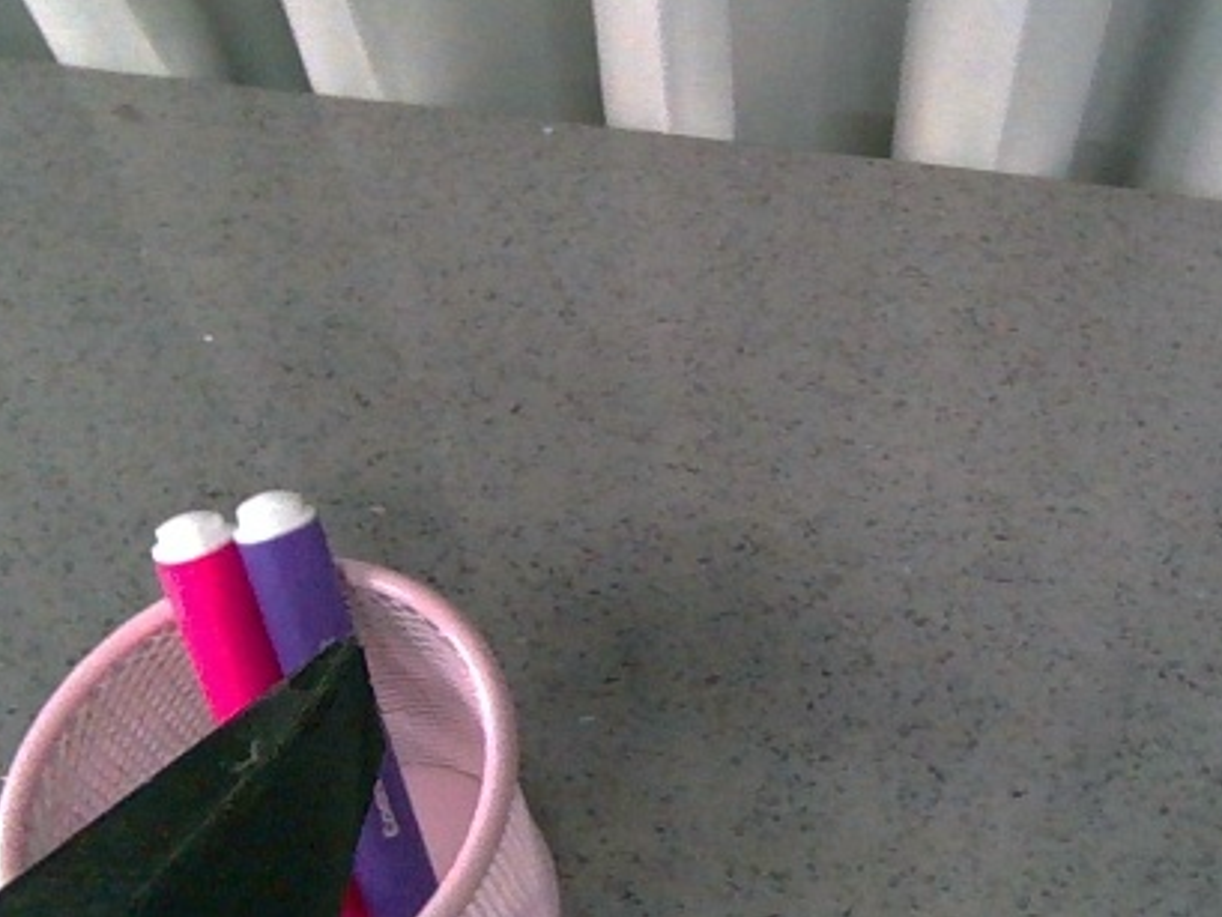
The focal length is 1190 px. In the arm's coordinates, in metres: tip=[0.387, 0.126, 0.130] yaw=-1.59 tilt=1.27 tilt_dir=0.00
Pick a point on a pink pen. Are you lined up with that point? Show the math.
Pink pen: pixel (195, 560)
Spot straight below the gripper: below the picture
Error right in the picture ≈ -0.112 m
Error up in the picture ≈ 0.073 m
Picture right, in the arm's axes = (cos(yaw), sin(yaw)) = (cos(-1.59), sin(-1.59)) = (-0.019, -1.000)
Picture up, in the arm's axes = (-sin(yaw), cos(yaw)) = (1.000, -0.019)
Move = error right × picture right + error up × picture up = -0.112 × (-0.019, -1.000) + 0.073 × (1.000, -0.019) = (0.075, 0.111) m
Goal = tip + move = (0.387, 0.126) + (0.075, 0.111) = (0.462, 0.237) m
Distance to move = √(0.075² + 0.111²) = 0.134 m
Lined up (within 0.02 m)? 0.134 ≥ 0.02, so no
